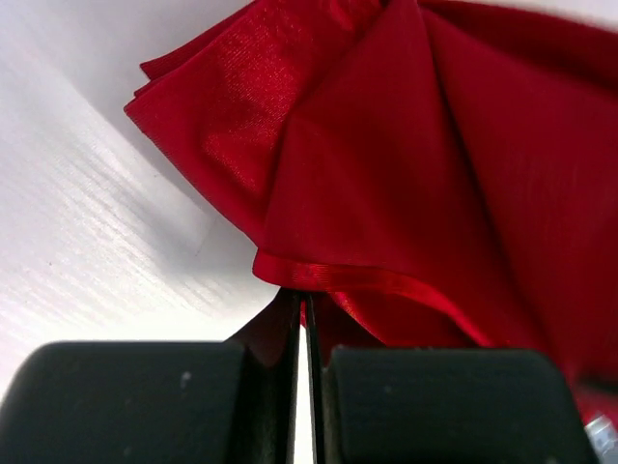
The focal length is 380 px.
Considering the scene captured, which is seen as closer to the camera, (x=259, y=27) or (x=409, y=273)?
(x=259, y=27)

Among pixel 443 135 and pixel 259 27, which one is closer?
pixel 259 27

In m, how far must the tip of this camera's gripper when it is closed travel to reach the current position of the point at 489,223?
0.079

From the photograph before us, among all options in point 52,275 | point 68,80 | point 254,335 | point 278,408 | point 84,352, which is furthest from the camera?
point 52,275

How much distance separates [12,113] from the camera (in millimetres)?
105

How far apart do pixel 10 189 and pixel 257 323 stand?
3.45 inches

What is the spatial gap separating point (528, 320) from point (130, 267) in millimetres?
162

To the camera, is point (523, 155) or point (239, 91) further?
point (523, 155)

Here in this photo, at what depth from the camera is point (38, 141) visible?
0.110 metres

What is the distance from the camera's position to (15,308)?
0.130 m

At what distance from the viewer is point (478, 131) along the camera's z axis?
5.27 inches

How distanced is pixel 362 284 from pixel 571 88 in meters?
0.109

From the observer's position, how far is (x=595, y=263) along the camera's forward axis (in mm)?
150

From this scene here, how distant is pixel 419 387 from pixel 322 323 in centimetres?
6.3

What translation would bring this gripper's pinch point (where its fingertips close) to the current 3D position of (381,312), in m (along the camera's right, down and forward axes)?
(0.032, 0.013, 0.000)

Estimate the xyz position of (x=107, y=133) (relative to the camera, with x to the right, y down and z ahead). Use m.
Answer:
(-0.062, -0.031, 0.115)

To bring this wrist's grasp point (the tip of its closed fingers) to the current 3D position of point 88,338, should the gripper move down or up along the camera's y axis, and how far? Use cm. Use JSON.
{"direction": "down", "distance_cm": 2.2}

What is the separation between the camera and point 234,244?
0.470 ft

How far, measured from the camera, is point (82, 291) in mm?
134

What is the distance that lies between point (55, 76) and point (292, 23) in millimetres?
69

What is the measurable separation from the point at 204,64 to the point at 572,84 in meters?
0.135

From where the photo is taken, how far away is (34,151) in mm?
111

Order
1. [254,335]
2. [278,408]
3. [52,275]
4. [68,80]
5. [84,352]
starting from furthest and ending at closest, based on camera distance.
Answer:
[52,275], [68,80], [254,335], [278,408], [84,352]

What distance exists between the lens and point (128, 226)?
129mm

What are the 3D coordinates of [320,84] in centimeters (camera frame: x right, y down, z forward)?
(0.3, -4.8, 12.1)

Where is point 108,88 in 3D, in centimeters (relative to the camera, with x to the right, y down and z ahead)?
(-5.9, -4.2, 11.0)

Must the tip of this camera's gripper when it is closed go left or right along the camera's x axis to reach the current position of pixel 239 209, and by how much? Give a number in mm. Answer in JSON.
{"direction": "left", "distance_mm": 20}
